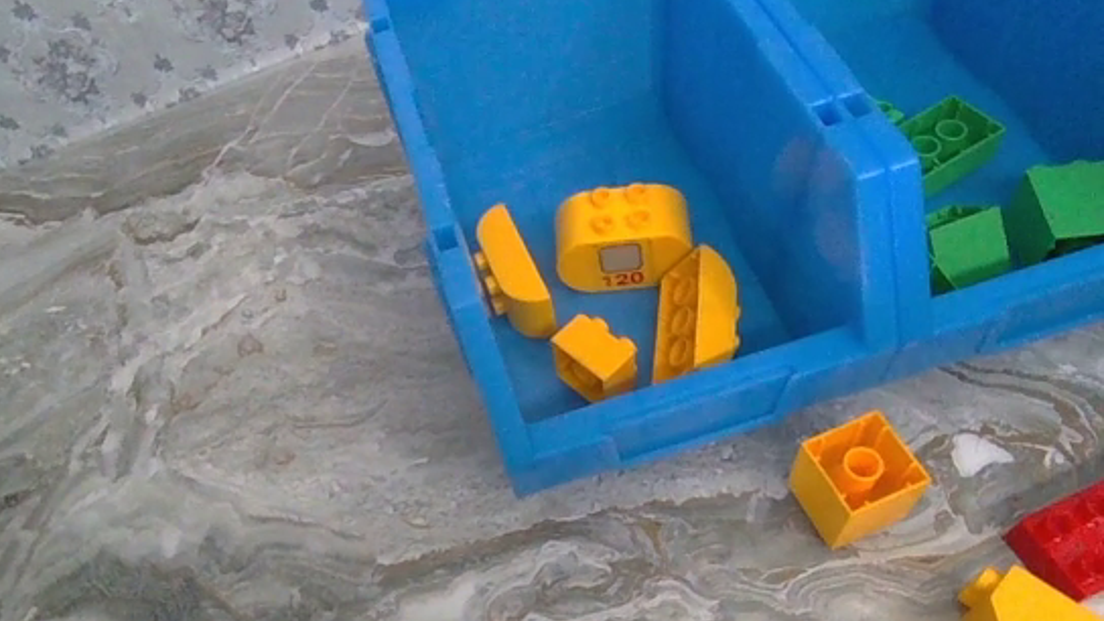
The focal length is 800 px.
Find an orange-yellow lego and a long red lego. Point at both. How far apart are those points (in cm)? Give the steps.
Orange-yellow lego: pixel (857, 479), depth: about 28.4 cm
Long red lego: pixel (1056, 540), depth: about 27.9 cm
Gap across the image: about 7.2 cm
Depth gap = 28.4 - 27.9 = 0.5 cm
Distance = sqrt(gap across the image^2 + depth gap^2) = sqrt(7.2^2 + 0.5^2) = 7.2 cm
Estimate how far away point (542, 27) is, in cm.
40.6
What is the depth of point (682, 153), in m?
0.427
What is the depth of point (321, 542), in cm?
35.9
